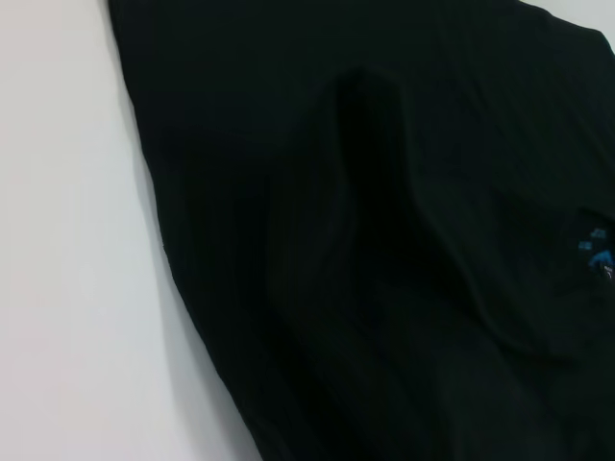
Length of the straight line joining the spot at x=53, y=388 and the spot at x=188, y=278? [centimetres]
6.3

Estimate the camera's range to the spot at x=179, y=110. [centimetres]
26.1

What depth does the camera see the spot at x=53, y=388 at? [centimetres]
17.7

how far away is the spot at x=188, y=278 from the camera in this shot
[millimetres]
222

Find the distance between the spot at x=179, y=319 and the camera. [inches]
8.3

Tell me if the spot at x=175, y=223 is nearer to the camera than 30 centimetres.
Yes

